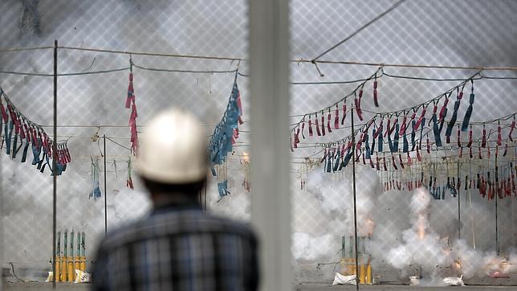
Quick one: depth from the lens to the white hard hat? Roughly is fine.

3.2 m

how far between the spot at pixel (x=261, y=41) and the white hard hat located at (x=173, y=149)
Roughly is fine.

1.1 m

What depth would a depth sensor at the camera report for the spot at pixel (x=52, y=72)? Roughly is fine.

4.7 m

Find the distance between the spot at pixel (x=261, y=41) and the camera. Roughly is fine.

4.2 m

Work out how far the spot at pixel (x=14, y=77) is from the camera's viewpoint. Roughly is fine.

4.5 m

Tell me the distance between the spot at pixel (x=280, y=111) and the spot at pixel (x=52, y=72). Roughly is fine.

1.2 m

